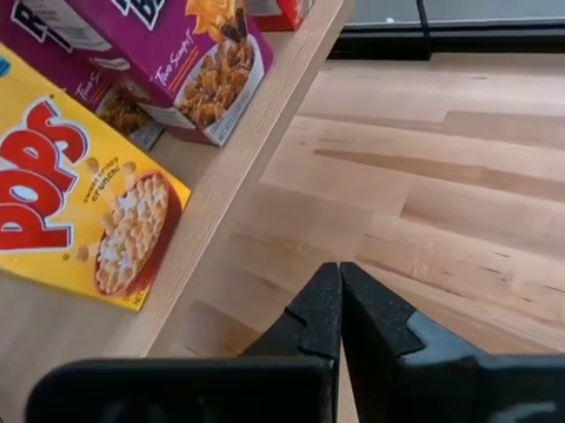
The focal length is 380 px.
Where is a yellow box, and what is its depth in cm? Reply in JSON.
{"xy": [54, 206], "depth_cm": 15.5}
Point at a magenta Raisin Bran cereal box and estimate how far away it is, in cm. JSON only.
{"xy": [185, 52], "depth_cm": 19.2}
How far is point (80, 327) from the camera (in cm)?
21.1
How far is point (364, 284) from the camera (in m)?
0.087
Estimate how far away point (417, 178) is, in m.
0.334
